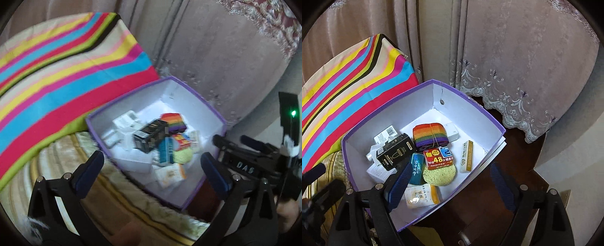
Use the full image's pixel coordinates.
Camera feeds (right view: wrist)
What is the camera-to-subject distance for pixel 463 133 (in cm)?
33.5

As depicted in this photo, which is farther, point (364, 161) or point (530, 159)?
point (530, 159)

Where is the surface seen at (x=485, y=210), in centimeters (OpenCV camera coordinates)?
(23.2, 53.7, 62.2)

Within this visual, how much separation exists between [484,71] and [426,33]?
531 mm

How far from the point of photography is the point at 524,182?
70.4 cm

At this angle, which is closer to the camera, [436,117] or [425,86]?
[425,86]

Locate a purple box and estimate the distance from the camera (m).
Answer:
(468, 106), 0.273 m

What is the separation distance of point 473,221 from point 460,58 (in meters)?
1.21

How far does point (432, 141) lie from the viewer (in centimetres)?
24.2

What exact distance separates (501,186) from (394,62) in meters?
0.44

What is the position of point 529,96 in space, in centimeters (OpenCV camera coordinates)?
(52.8, -22.8, 63.2)

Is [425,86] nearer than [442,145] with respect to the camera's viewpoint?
No

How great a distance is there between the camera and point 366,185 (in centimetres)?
17.6

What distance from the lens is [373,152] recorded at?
0.705 feet

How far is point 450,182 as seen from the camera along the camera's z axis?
25.6 centimetres

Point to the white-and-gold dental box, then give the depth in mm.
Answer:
(466, 156), 272 mm

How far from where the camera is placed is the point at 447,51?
0.80 meters

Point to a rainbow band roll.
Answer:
(430, 136)

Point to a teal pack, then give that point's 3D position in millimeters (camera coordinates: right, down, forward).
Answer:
[416,169], at (-69, 77, 218)

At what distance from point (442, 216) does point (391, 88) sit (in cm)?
74.9

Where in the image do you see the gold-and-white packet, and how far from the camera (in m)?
[421, 195], 0.204 m

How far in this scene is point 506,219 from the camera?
1.870ft

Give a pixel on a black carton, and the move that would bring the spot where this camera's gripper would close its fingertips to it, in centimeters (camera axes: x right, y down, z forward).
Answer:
[394,153], offset (-11.2, 0.8, 7.7)
